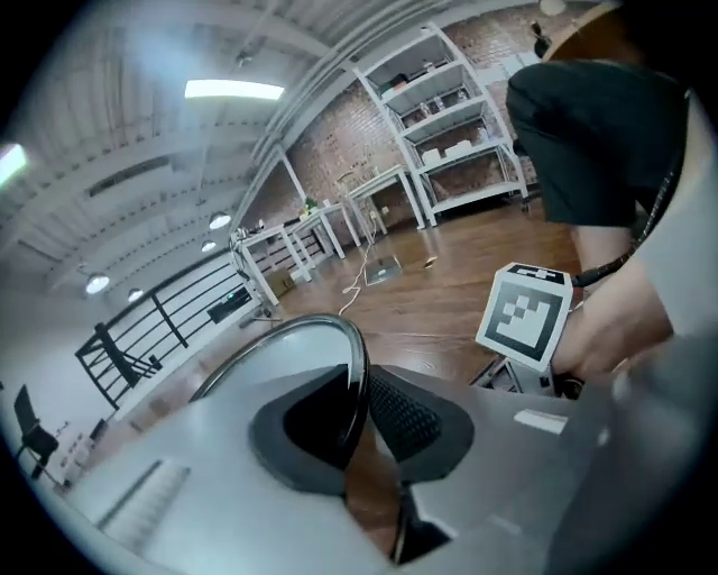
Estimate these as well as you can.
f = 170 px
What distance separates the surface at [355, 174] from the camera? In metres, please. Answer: 2.344m.
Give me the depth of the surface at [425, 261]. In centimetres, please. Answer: 95.5cm.
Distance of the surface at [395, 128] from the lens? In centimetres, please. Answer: 129.1cm.
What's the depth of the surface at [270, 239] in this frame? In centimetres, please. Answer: 180.6cm.
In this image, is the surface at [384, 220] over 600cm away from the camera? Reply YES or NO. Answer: NO.
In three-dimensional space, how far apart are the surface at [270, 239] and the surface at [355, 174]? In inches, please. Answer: 63.3in.
